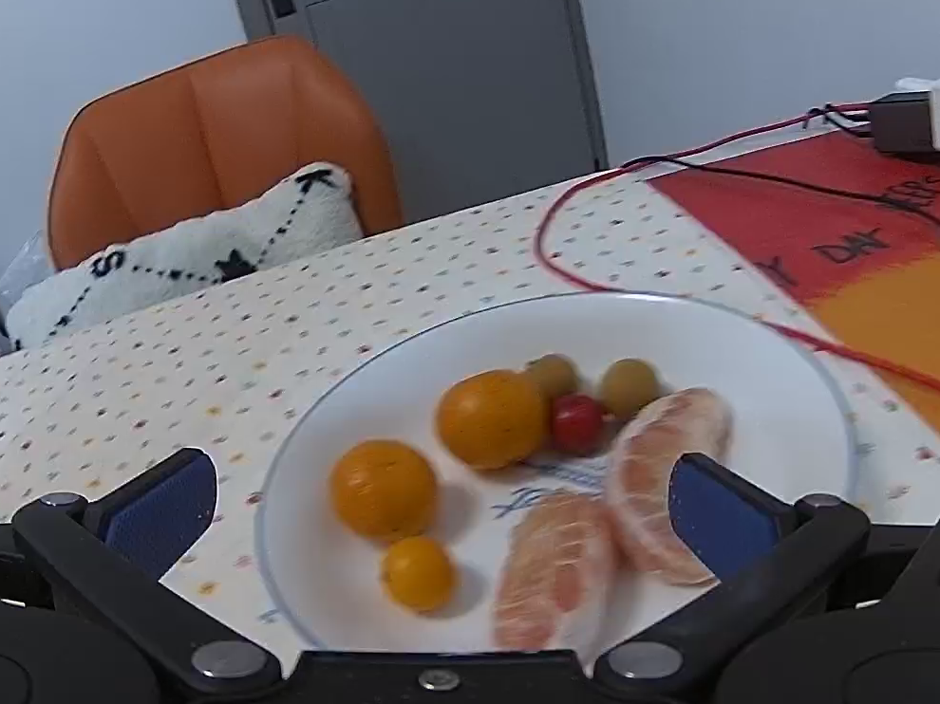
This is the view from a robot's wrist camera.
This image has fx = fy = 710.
The plate appears at a camera distance of 9 in.
The small orange fruit at (x=384, y=489) and the plate at (x=790, y=441) sit about 6 in from each other.
The estimated distance from the red fruit at (x=573, y=416) to the peeled pomelo segment at (x=690, y=420) is 2 in.
